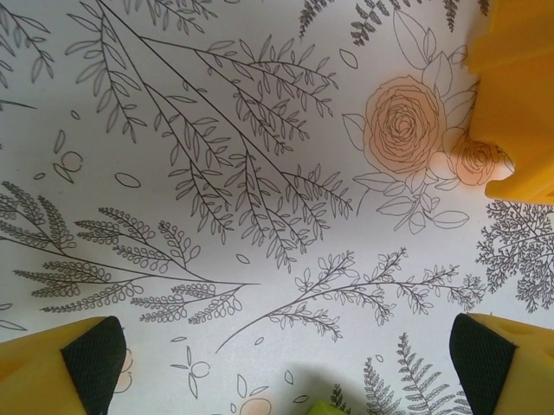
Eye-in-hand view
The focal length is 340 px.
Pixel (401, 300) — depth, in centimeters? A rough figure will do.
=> Roughly 15 cm.
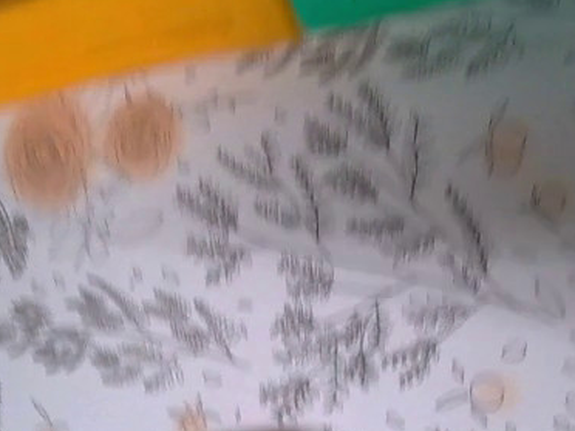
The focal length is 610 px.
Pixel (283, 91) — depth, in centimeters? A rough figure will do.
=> Roughly 19 cm.
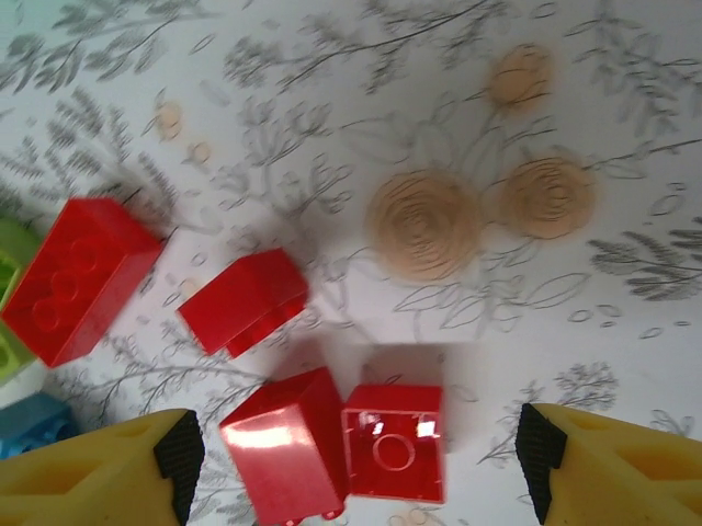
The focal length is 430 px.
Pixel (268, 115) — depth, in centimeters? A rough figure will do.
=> Roughly 16 cm.
